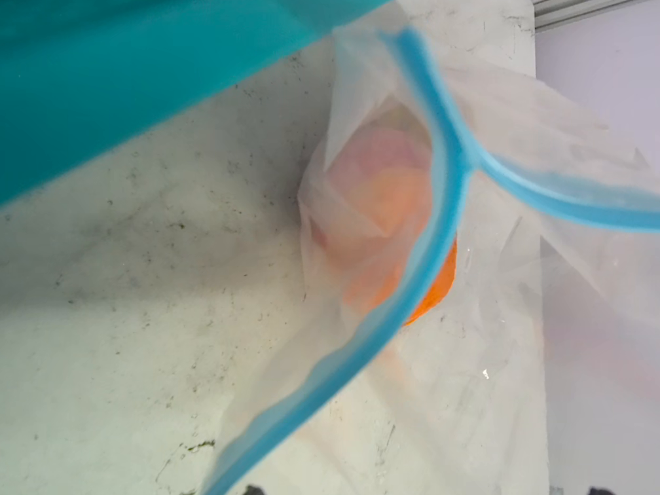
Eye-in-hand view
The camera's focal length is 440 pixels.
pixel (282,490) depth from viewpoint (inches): 8.8
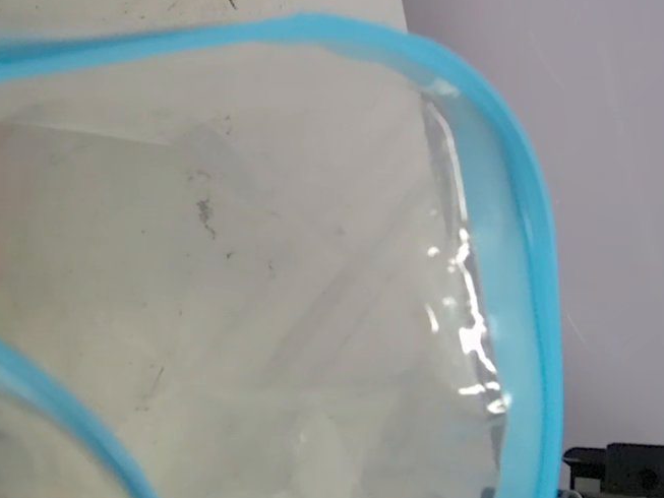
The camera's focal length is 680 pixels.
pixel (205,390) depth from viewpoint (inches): 17.4
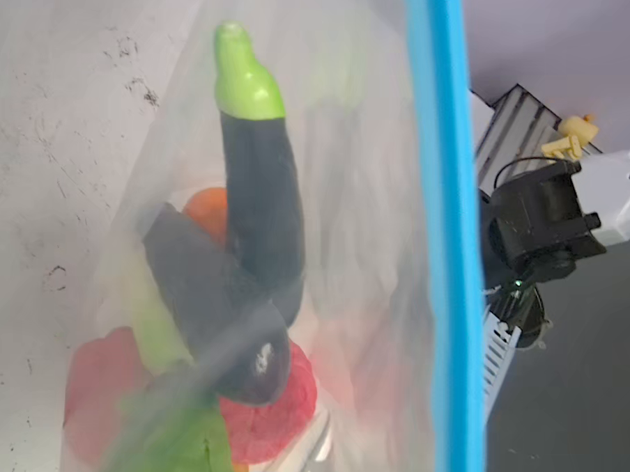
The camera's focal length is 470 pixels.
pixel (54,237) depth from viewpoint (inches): 15.0
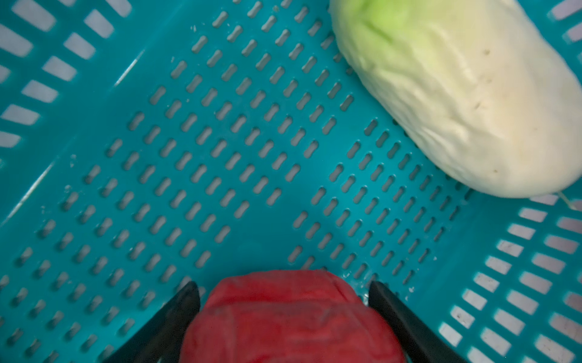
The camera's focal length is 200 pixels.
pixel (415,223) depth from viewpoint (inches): 4.7
